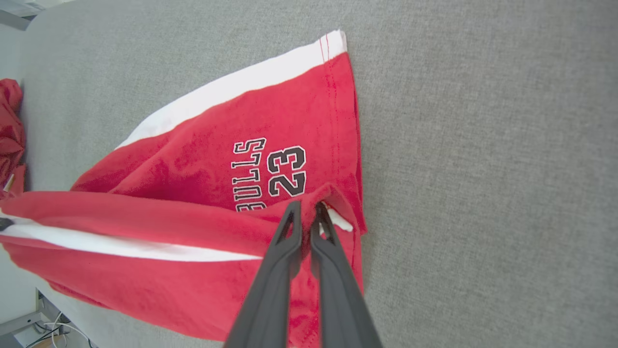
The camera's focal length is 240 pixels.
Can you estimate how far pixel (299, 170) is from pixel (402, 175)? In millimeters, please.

72 millimeters

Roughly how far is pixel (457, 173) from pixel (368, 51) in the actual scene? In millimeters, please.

109 millimeters

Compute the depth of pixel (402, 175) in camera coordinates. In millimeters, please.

163 millimeters

